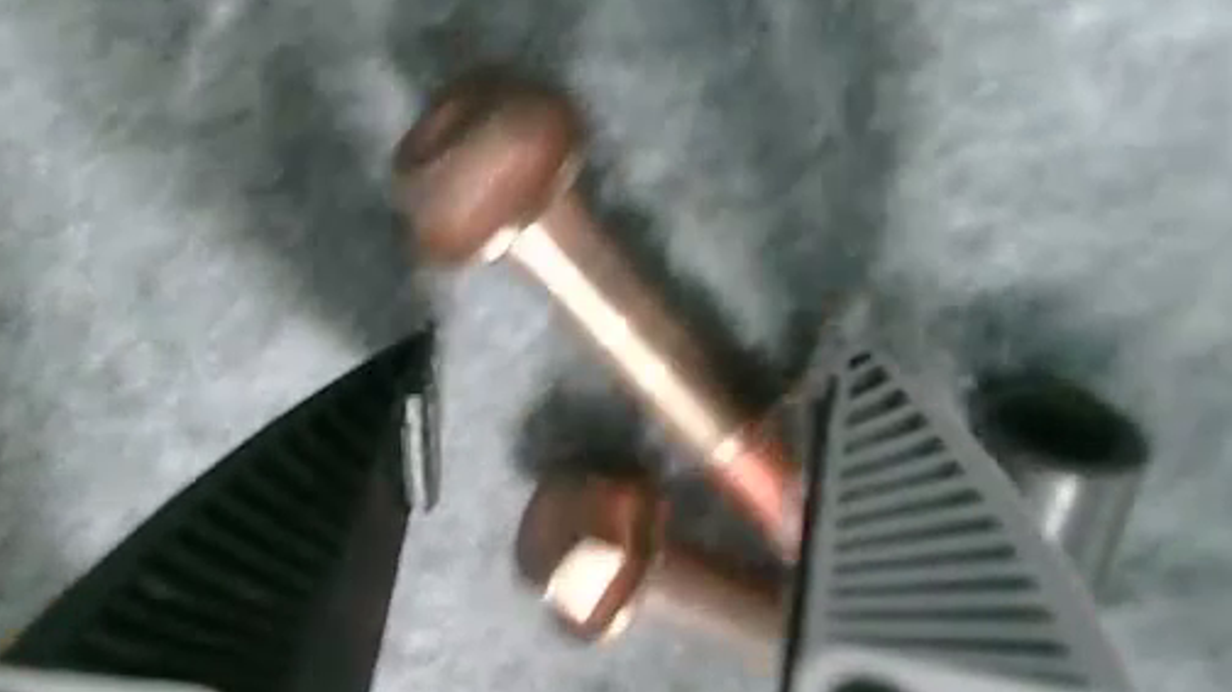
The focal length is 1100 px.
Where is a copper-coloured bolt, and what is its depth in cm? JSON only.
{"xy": [597, 551], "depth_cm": 11.9}
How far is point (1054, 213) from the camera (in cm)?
11.5
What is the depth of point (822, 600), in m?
0.085
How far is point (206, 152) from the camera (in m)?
0.114
